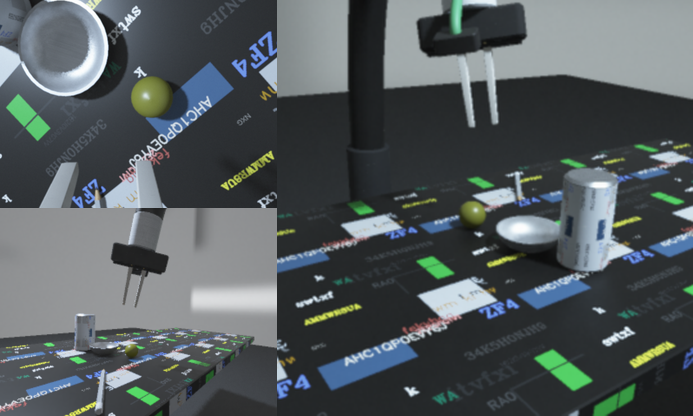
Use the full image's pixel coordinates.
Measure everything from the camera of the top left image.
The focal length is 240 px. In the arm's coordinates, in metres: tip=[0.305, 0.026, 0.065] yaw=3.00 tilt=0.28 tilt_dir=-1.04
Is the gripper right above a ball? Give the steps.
Ball: at (152, 97)
Spot straight below the gripper: (139, 113)
Offset right in the image: about 0.014 m
Offset up in the image: about 0.018 m
Image right, in the arm's axes = (cos(yaw), sin(yaw)) = (cos(3.00), sin(3.00)) = (-0.990, 0.141)
Image up, in the arm's axes = (-sin(yaw), cos(yaw)) = (-0.141, -0.990)
Move = offset right * image right + offset up * image up = 0.014 * (-0.990, 0.141) + 0.018 * (-0.141, -0.990) = (-0.016, -0.016) m
Target = tip + move = (0.305, 0.026) + (-0.016, -0.016) = (0.289, 0.010) m
Length of the move = sqrt((-0.016)^2 + (-0.016)^2) = 0.023 m
Lined up (within 0.02 m)? 0.023 >= 0.02, so no
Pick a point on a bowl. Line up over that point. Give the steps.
Bowl: at (63, 46)
Spot straight below the gripper: (139, 113)
Offset right in the image: about -0.083 m
Offset up in the image: about 0.068 m
Image right, in the arm's axes = (cos(yaw), sin(yaw)) = (cos(3.00), sin(3.00)) = (-0.990, 0.141)
Image up, in the arm's axes = (-sin(yaw), cos(yaw)) = (-0.141, -0.990)
Move = offset right * image right + offset up * image up = -0.083 * (-0.990, 0.141) + 0.068 * (-0.141, -0.990) = (0.073, -0.079) m
Target = tip + move = (0.305, 0.026) + (0.073, -0.079) = (0.378, -0.053) m
Length of the move = sqrt(0.073^2 + (-0.079)^2) = 0.108 m
Lined up before moving (within 0.02 m)? 0.108 >= 0.02, so no
